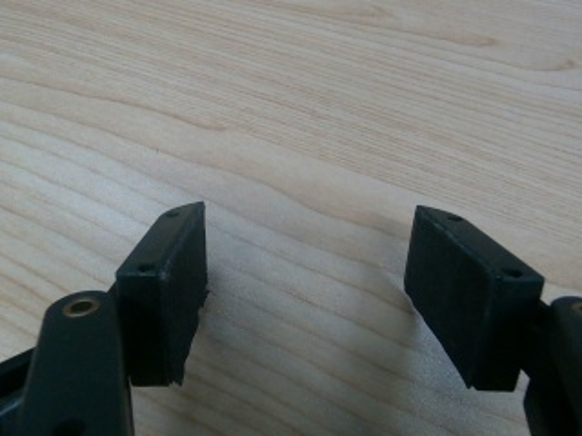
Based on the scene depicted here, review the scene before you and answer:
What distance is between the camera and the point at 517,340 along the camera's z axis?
6.9 cm

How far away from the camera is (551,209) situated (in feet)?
0.428

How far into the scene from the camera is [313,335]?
0.332 feet

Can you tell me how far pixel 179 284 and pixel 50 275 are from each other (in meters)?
0.053

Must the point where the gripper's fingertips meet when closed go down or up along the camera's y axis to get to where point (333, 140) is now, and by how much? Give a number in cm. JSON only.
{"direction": "up", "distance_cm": 3.5}

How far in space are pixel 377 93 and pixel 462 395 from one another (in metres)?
0.104

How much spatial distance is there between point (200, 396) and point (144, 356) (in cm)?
3.0

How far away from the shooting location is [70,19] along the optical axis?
0.509 ft

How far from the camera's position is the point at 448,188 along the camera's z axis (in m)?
0.131

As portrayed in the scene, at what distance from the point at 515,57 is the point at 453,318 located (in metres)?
0.142

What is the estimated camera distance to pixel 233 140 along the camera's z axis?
13.1 cm

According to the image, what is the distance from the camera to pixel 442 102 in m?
0.151

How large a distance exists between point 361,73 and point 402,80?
0.016 meters

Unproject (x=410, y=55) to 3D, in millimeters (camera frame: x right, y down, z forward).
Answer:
(48, -67, 164)

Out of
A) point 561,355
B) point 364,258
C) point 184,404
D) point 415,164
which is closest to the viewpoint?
point 561,355

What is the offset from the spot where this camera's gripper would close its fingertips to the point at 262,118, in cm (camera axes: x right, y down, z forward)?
(-1.2, -4.3, 2.5)

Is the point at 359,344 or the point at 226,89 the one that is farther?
the point at 226,89

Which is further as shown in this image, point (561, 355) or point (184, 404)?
point (184, 404)

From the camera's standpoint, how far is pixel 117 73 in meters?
0.142

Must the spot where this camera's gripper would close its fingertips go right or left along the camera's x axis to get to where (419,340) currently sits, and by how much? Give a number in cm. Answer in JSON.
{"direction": "right", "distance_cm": 3.1}

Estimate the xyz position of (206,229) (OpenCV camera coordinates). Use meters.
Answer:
(-0.025, 0.003, 0.114)

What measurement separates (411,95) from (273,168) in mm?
64

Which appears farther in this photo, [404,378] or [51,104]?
[51,104]

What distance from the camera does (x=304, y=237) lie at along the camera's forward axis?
11.6cm

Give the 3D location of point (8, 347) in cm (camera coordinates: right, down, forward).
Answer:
(-6.9, 3.2, 9.1)

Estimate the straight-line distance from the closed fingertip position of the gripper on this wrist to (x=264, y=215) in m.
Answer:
0.015

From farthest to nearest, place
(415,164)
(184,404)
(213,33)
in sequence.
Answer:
(213,33) > (415,164) > (184,404)
